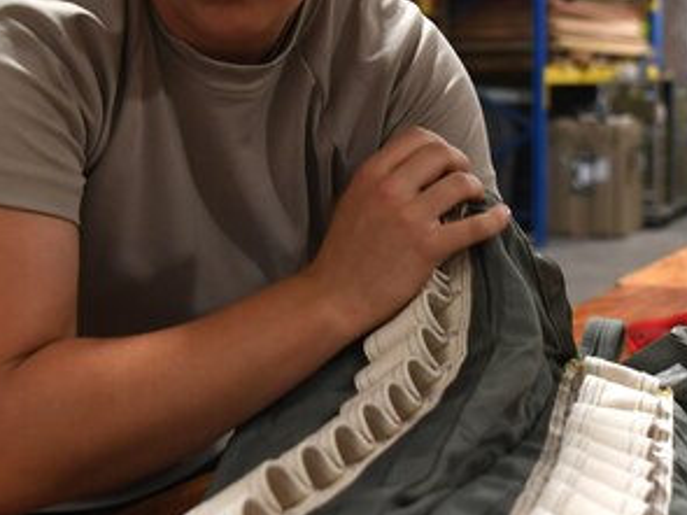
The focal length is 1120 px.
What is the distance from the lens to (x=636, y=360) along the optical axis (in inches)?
43.4

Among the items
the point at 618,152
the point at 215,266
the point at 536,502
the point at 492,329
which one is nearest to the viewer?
the point at 536,502

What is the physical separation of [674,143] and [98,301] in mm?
7980

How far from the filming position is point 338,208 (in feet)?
3.23

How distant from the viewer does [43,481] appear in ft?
2.85

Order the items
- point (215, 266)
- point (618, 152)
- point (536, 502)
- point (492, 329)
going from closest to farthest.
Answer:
point (536, 502) < point (492, 329) < point (215, 266) < point (618, 152)

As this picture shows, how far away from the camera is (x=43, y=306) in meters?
0.87

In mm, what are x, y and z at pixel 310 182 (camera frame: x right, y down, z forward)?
(-33, -79, 1168)

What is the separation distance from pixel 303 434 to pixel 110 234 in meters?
0.36

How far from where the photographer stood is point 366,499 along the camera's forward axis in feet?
2.35

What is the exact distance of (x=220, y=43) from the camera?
106 centimetres

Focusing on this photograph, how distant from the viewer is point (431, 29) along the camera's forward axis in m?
1.20

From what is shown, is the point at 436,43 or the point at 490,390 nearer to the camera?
the point at 490,390

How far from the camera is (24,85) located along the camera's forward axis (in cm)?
91

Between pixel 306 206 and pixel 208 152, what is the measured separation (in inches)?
4.9

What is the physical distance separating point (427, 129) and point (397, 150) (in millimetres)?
138

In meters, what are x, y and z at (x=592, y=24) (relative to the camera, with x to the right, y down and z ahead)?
(1.69, -1.58, 7.42)

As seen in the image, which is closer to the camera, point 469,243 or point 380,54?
point 469,243

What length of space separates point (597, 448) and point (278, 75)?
19.5 inches

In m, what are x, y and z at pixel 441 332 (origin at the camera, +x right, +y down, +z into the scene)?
(0.08, 0.06, 0.90)

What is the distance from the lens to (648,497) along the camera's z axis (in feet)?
2.52

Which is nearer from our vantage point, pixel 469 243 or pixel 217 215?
pixel 469 243

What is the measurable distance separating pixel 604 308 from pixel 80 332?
880mm
